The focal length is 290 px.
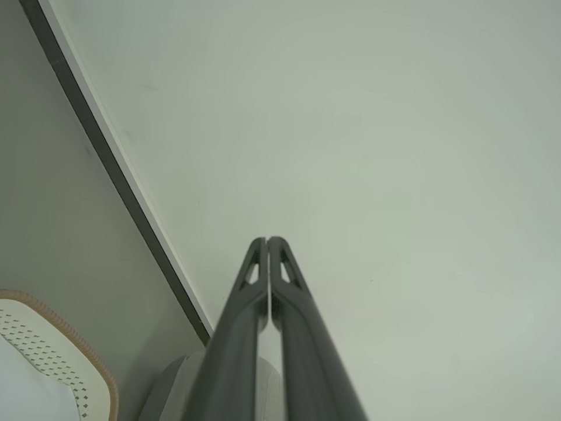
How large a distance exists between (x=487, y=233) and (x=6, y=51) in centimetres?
108.9

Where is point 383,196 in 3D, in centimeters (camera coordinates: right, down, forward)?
(24.0, -3.1, 68.4)

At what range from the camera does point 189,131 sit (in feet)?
2.10

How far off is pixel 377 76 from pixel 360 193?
9.75 inches

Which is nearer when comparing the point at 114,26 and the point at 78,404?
the point at 78,404

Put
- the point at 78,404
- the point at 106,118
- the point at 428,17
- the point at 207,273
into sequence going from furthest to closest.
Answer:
1. the point at 207,273
2. the point at 106,118
3. the point at 428,17
4. the point at 78,404

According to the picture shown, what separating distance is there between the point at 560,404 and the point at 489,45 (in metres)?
1.22

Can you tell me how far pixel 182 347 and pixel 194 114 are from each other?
2.265 feet

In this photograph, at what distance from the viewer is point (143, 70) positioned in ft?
1.92

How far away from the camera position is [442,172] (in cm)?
65.1

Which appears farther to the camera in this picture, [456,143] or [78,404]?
[456,143]

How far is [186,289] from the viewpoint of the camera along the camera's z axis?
0.84 m

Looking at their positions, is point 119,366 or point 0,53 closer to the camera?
point 0,53

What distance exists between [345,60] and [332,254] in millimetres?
449

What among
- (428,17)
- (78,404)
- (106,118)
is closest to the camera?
(78,404)

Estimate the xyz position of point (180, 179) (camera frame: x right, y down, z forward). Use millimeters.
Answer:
(-247, -77, 692)

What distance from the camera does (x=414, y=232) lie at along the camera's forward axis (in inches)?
28.40

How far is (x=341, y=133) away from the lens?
2.049 feet

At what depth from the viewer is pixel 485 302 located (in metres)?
0.80

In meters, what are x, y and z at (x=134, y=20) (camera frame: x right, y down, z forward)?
(-0.286, -0.373, 0.546)

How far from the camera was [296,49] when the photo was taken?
1.830ft

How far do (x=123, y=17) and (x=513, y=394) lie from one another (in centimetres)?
155.1

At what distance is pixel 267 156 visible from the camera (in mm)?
656
